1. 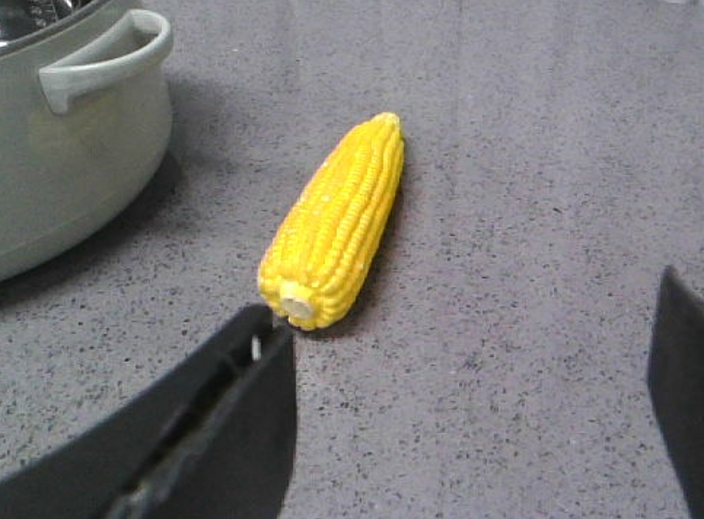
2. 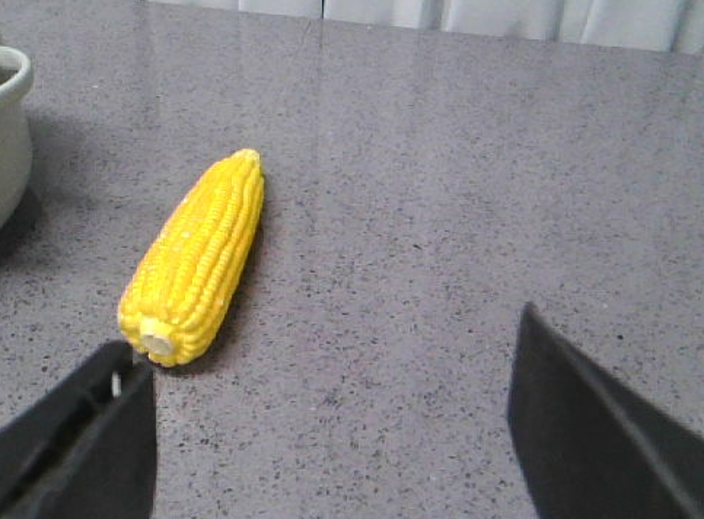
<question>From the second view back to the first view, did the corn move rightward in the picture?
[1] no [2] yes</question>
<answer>2</answer>
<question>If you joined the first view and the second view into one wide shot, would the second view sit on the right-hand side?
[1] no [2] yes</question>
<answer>2</answer>
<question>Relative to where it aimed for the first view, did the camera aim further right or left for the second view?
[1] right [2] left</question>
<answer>1</answer>
